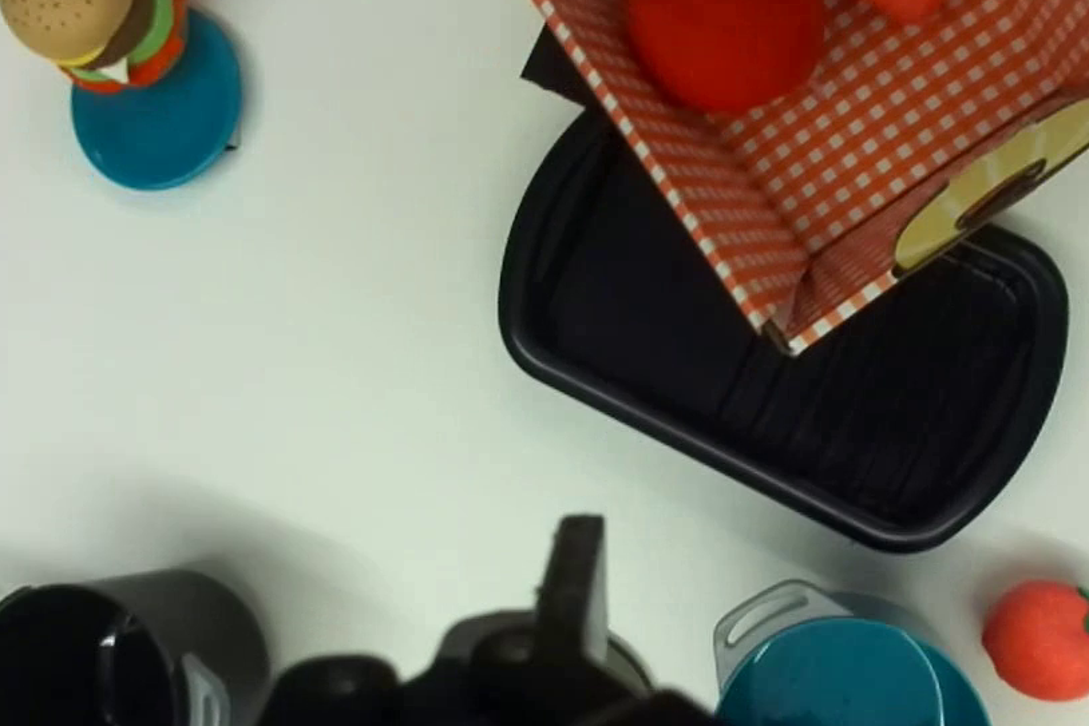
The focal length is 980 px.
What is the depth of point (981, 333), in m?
0.453
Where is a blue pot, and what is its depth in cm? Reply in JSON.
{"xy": [839, 690], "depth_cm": 40.6}
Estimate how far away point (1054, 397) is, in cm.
42.8
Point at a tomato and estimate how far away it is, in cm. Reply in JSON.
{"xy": [1052, 641], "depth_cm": 41.3}
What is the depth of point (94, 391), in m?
0.528
